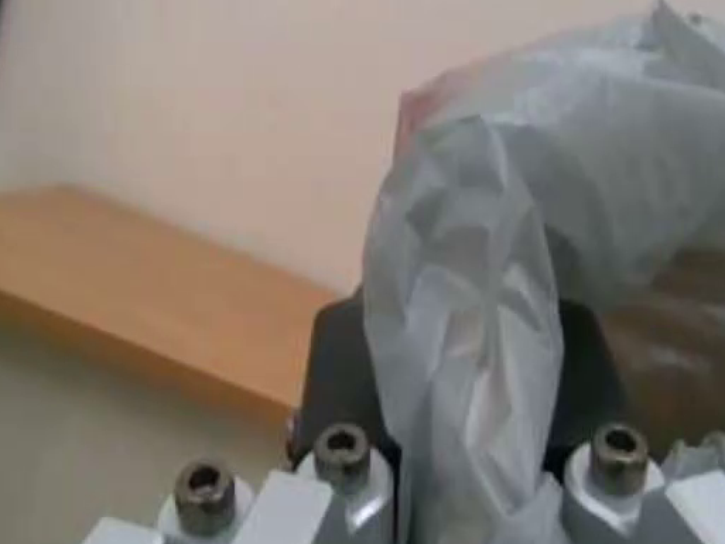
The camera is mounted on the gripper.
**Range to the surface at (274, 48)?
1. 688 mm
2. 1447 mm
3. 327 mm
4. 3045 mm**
1

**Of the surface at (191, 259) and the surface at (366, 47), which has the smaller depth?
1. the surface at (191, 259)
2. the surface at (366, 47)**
1

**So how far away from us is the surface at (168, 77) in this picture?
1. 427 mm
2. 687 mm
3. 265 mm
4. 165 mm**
2

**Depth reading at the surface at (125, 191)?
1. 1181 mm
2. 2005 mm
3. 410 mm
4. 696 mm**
4

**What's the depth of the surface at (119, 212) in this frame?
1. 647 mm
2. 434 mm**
1

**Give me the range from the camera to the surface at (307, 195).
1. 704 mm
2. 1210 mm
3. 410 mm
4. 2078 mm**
1

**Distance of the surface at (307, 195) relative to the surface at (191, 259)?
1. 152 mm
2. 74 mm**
1

